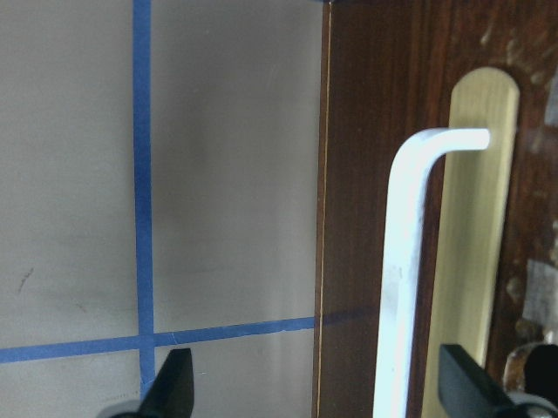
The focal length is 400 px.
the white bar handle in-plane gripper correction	Right: 3.2 cm and up: 3.1 cm
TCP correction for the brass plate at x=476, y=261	Right: 6.0 cm and up: 3.9 cm
